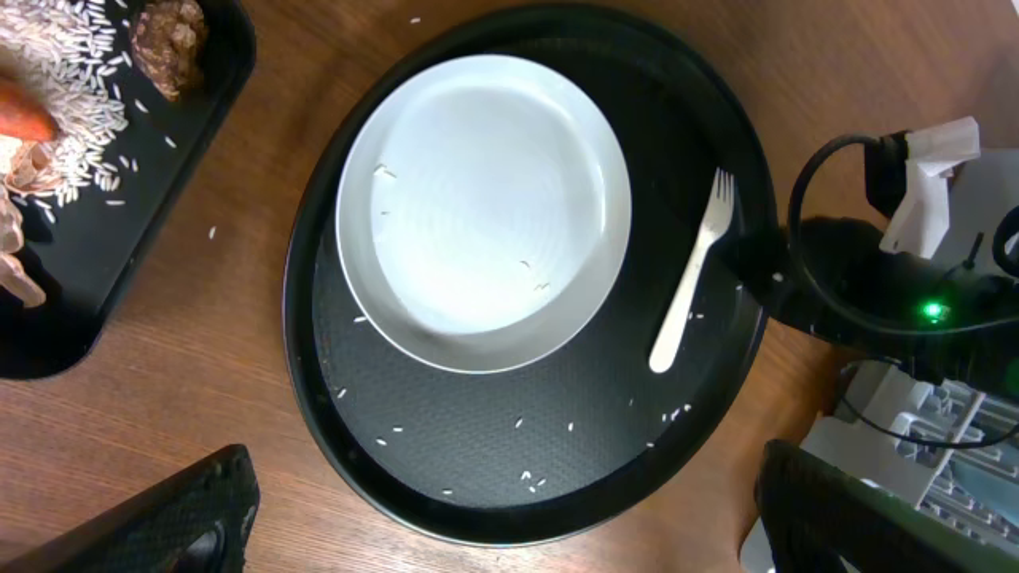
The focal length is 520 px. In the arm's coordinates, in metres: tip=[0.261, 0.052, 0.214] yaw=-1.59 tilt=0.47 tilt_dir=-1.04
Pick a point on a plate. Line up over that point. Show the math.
Plate: at (483, 204)
Spot straight below the gripper: (357, 268)
Error right in the picture ≈ 0.077 m
Error up in the picture ≈ 0.035 m
Picture right, in the arm's axes = (cos(yaw), sin(yaw)) = (cos(-1.59), sin(-1.59)) = (-0.019, -1.000)
Picture up, in the arm's axes = (-sin(yaw), cos(yaw)) = (1.000, -0.019)
Move = error right × picture right + error up × picture up = 0.077 × (-0.019, -1.000) + 0.035 × (1.000, -0.019) = (0.034, -0.078) m
Target = tip + move = (0.261, 0.052) + (0.034, -0.078) = (0.295, -0.026) m
Length of the move = √(0.034² + (-0.078)²) = 0.085 m
Lined up before the move (within 0.02 m)? 0.085 ≥ 0.02, so no
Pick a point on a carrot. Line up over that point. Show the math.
Carrot: at (26, 120)
Spot straight below the gripper: (357, 268)
Error right in the picture ≈ -0.133 m
Error up in the picture ≈ 0.074 m
Picture right, in the arm's axes = (cos(yaw), sin(yaw)) = (cos(-1.59), sin(-1.59)) = (-0.019, -1.000)
Picture up, in the arm's axes = (-sin(yaw), cos(yaw)) = (1.000, -0.019)
Move = error right × picture right + error up × picture up = -0.133 × (-0.019, -1.000) + 0.074 × (1.000, -0.019) = (0.077, 0.132) m
Target = tip + move = (0.261, 0.052) + (0.077, 0.132) = (0.338, 0.184) m
Length of the move = √(0.077² + 0.132²) = 0.153 m
Lined up before the move (within 0.02 m)? 0.153 ≥ 0.02, so no
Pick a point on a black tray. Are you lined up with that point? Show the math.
Black tray: at (83, 253)
Spot straight below the gripper: (357, 268)
Error right in the picture ≈ -0.126 m
Error up in the picture ≈ 0.016 m
Picture right, in the arm's axes = (cos(yaw), sin(yaw)) = (cos(-1.59), sin(-1.59)) = (-0.019, -1.000)
Picture up, in the arm's axes = (-sin(yaw), cos(yaw)) = (1.000, -0.019)
Move = error right × picture right + error up × picture up = -0.126 × (-0.019, -1.000) + 0.016 × (1.000, -0.019) = (0.018, 0.126) m
Target = tip + move = (0.261, 0.052) + (0.018, 0.126) = (0.279, 0.178) m
Length of the move = √(0.018² + 0.126²) = 0.127 m
Lined up (within 0.02 m)? 0.127 ≥ 0.02, so no
